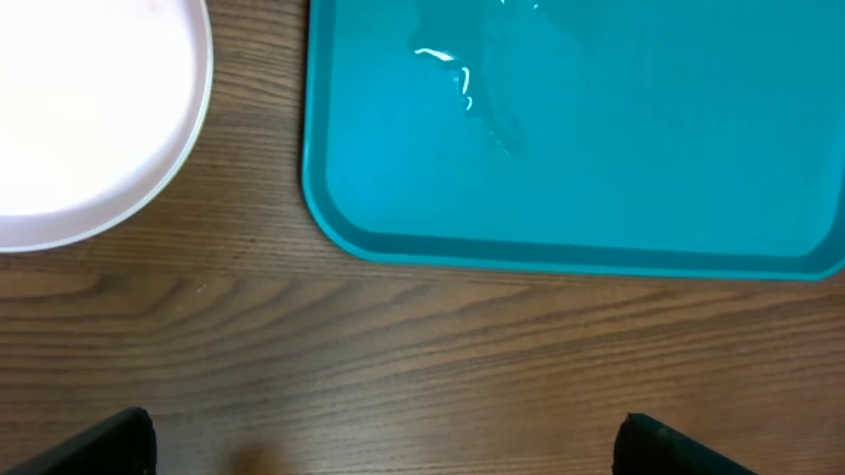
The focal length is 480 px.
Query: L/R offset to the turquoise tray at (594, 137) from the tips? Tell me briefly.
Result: Approximately 133 mm to the right.
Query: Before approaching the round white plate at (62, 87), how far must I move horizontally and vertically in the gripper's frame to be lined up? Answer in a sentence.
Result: The gripper should go 155 mm to the left and 49 mm up.
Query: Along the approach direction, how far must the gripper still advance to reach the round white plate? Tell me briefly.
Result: Something like 171 mm.
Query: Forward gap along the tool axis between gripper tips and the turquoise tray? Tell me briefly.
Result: The turquoise tray is 236 mm ahead.
